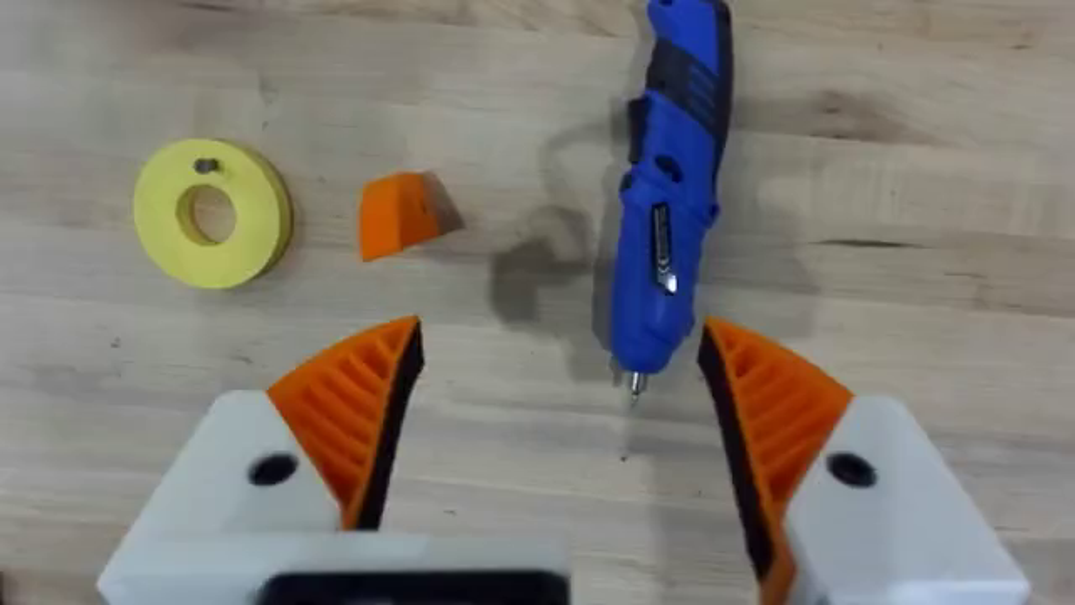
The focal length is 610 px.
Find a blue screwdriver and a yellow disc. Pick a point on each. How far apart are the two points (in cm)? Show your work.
Blue screwdriver: at (681, 111), depth ≈ 32.2 cm
Yellow disc: at (199, 162), depth ≈ 35.0 cm
Gap across the image ≈ 27.0 cm
Depth gap = 35.0 − 32.2 = 2.8 cm
Straight-line distance = √(gap across the image² + depth gap²) = √(27.0² + 2.8²) = 27.1 cm
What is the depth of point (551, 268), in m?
0.38
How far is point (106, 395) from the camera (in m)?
0.41
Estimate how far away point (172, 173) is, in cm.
36.2
